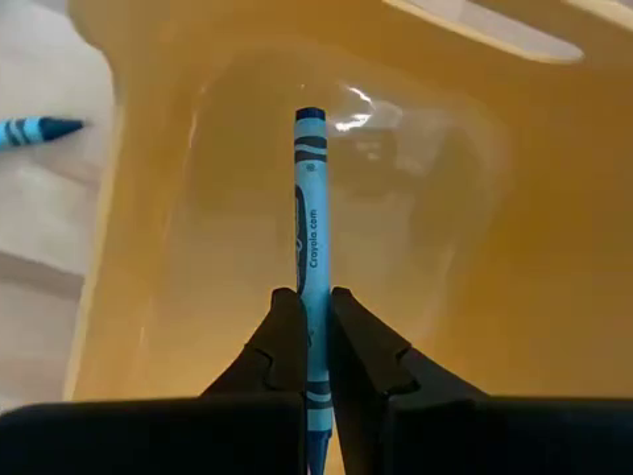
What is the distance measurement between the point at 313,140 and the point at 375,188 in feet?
0.217

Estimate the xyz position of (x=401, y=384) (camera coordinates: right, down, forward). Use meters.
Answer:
(0.012, 0.021, 0.063)

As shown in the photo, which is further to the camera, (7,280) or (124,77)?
(7,280)

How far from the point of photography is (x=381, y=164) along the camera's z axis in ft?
0.524

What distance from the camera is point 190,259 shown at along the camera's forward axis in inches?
6.40

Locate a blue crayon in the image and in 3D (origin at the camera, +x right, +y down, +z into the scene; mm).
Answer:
[307, 210], at (-2, -6, 98)

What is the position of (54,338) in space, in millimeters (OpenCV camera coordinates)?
(-108, 42, 167)

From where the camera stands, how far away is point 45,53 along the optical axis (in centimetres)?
12.9

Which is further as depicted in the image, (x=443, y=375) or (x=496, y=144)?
(x=496, y=144)

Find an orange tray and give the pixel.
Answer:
(540, 264)

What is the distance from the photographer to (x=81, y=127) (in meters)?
0.139

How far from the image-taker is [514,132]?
6.37 inches

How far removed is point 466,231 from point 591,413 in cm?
14.4

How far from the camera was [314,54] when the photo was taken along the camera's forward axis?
0.142 metres

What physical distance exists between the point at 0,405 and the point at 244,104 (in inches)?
6.63

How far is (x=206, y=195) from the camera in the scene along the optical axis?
154mm

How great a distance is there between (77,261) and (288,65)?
10.7cm

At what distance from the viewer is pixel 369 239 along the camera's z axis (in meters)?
0.170

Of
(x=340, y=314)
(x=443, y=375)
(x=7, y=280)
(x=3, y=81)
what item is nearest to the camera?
(x=443, y=375)
